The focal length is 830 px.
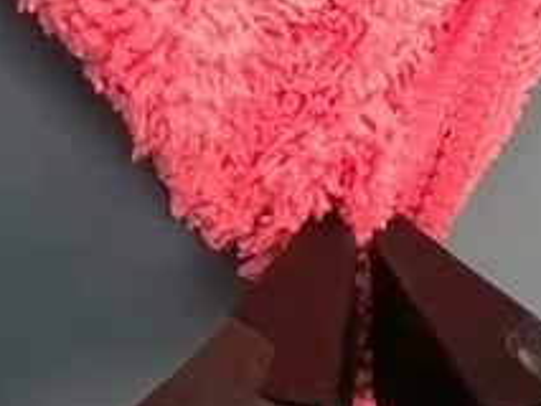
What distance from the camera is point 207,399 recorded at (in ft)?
0.204

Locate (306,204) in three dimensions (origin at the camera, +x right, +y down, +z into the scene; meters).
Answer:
(0.005, 0.000, 0.106)

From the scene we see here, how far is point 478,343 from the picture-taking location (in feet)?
0.231

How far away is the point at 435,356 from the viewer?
72mm

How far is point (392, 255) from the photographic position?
91mm

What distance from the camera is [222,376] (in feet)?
0.215

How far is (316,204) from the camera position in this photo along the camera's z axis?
10.6 centimetres

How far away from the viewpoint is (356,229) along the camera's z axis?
10.1cm

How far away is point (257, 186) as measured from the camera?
104mm

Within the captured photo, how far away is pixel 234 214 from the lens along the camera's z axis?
105 mm
